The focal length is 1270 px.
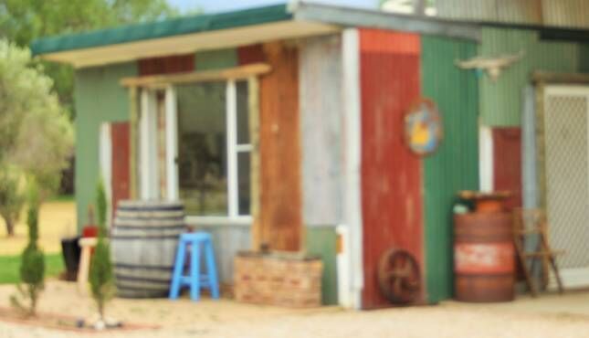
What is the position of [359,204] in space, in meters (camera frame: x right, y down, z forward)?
(0.62, 0.33, 12.02)

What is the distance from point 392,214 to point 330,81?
4.67 feet

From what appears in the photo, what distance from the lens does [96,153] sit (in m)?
15.0

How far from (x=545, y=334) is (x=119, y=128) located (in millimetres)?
6250

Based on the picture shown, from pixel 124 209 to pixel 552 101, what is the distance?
4.79 metres

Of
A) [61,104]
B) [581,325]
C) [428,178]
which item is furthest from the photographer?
[61,104]

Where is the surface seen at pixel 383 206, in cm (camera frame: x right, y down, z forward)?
(86, 37, 1224)

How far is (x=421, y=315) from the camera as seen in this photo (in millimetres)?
11508

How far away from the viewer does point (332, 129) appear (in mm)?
12211

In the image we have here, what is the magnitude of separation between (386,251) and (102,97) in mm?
4322

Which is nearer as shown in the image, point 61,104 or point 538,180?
point 538,180

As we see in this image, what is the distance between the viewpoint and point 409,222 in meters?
12.5

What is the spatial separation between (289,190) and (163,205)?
4.21 ft

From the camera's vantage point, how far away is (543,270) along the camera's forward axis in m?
13.6

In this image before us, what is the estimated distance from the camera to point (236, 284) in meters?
12.5

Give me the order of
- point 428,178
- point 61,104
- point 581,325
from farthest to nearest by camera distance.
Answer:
1. point 61,104
2. point 428,178
3. point 581,325

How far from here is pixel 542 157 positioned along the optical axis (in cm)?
1364

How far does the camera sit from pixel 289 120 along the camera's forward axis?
1259 centimetres

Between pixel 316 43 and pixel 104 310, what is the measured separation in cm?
325

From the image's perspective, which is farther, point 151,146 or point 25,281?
point 151,146

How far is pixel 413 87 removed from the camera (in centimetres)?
1258

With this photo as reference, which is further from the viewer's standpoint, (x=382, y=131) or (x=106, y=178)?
(x=106, y=178)

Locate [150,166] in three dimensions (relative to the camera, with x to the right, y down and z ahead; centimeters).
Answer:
(-162, -3, 1422)
